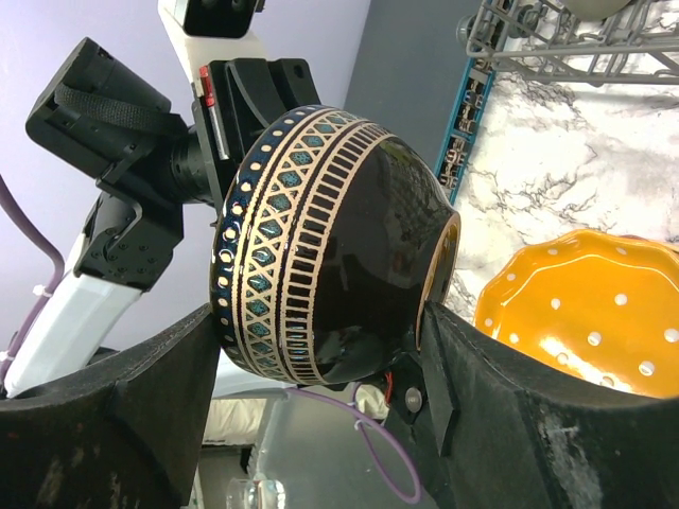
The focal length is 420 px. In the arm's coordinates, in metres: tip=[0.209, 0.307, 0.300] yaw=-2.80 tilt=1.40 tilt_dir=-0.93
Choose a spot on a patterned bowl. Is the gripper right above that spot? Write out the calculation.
Patterned bowl: pixel (337, 227)
Where the gripper would land: (662, 350)
Offset right in the image: about 0.035 m, after correcting for the viewing angle (in raw pixels, the point is left of the landing spot)
Offset up in the image: about 0.015 m
Image right, in the arm's axes = (cos(yaw), sin(yaw)) = (cos(-2.80), sin(-2.80)) = (-0.942, -0.335)
Image up, in the arm's axes = (-sin(yaw), cos(yaw)) = (0.335, -0.942)
Move = offset right * image right + offset up * image up = 0.035 * (-0.942, -0.335) + 0.015 * (0.335, -0.942) = (-0.028, -0.026) m
Target = tip + move = (0.209, 0.307) + (-0.028, -0.026) = (0.181, 0.281) m
Length of the move = sqrt((-0.028)^2 + (-0.026)^2) = 0.038 m
Lined up (within 0.02 m)? 0.038 >= 0.02, so no
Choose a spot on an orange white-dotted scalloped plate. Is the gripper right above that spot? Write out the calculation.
Orange white-dotted scalloped plate: pixel (584, 301)
Where the gripper would land: (662, 350)
Offset right in the image: about -0.040 m
Offset up in the image: about 0.040 m
Image right, in the arm's axes = (cos(yaw), sin(yaw)) = (cos(-2.80), sin(-2.80)) = (-0.942, -0.335)
Image up, in the arm's axes = (-sin(yaw), cos(yaw)) = (0.335, -0.942)
Move = offset right * image right + offset up * image up = -0.040 * (-0.942, -0.335) + 0.040 * (0.335, -0.942) = (0.051, -0.024) m
Target = tip + move = (0.209, 0.307) + (0.051, -0.024) = (0.260, 0.283) m
Length of the move = sqrt(0.051^2 + (-0.024)^2) = 0.056 m
Lined up (within 0.02 m)? 0.056 >= 0.02, so no
